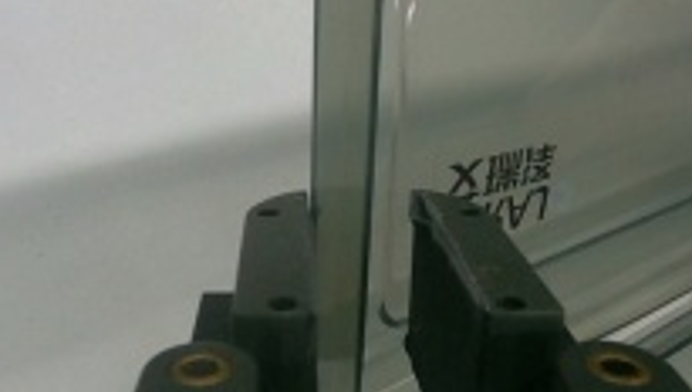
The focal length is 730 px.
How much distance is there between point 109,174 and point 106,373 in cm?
4.0

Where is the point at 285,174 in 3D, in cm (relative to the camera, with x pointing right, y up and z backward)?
(-1.4, 0.5, -16.4)

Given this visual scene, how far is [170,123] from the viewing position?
0.15 m

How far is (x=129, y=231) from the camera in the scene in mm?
141

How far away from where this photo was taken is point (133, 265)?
0.14 metres

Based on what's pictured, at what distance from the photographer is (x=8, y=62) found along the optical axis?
0.14 m

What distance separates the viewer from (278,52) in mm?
179

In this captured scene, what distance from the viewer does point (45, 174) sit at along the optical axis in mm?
137

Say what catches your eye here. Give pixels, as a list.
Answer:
- lid (619, 35)

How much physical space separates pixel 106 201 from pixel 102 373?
1.32 inches

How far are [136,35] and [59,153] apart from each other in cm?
3.6

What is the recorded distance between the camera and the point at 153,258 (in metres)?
0.14

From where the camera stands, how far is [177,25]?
167 millimetres

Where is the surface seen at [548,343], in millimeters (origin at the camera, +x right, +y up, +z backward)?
(19, -14, -72)
